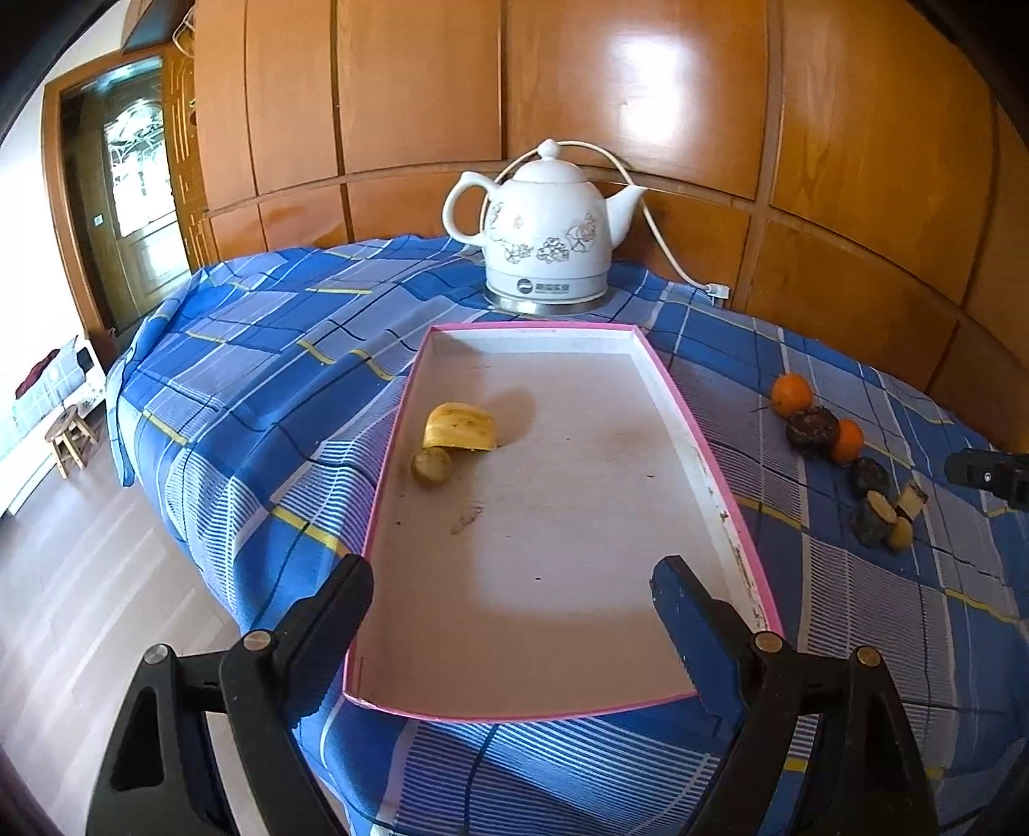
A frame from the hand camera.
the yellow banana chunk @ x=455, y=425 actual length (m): 0.04
